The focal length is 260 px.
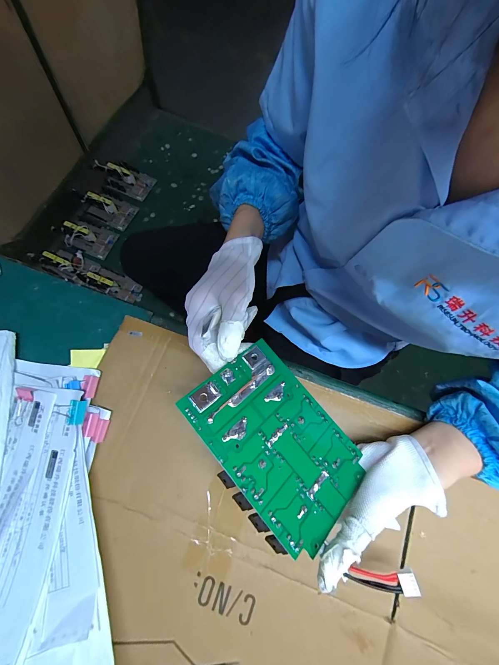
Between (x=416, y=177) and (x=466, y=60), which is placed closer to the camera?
(x=466, y=60)

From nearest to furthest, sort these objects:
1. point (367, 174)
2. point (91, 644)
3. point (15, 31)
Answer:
1. point (367, 174)
2. point (91, 644)
3. point (15, 31)

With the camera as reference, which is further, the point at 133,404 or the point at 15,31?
the point at 15,31

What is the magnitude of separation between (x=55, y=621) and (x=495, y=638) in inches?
16.81

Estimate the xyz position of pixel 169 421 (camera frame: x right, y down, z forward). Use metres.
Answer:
(-0.096, 0.107, 0.317)

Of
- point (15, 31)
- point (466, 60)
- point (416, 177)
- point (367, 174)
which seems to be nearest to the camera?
point (466, 60)

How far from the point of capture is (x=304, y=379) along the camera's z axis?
0.331 meters

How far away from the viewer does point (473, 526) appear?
0.942 feet

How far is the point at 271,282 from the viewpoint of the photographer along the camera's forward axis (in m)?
0.476

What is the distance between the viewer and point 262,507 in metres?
0.213

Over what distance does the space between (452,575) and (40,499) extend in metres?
0.436

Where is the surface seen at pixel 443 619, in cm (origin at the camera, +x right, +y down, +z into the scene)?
(19.3, 28.7, 26.3)

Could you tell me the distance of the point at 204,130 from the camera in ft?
3.675

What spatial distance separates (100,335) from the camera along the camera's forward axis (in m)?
0.354

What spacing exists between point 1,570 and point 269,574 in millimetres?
268

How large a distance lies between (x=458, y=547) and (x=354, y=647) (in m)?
0.145

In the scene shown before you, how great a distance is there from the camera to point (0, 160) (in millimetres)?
864

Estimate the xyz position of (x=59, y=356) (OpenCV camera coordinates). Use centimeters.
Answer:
(-24.8, 3.1, 34.5)

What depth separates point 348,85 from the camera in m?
0.181

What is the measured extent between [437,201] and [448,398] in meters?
0.224

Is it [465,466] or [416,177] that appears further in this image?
[465,466]

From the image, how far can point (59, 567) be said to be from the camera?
0.259 meters

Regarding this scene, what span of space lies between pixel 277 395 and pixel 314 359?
0.208 metres
